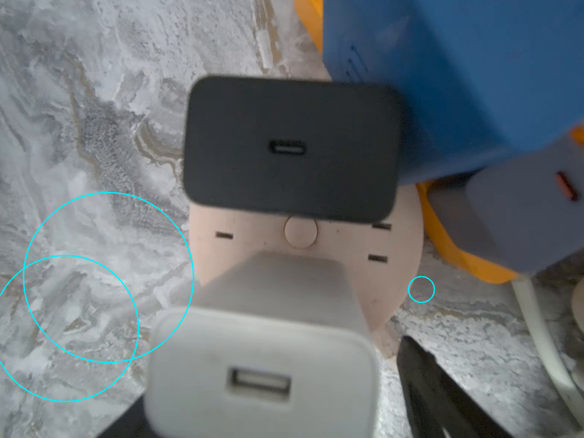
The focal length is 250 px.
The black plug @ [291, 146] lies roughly 7.6 cm from the fingertips.
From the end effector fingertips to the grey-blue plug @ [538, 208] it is 8.4 cm.
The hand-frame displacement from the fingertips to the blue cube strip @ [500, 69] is 3.1 cm to the right, 8.9 cm up and 1.6 cm back.
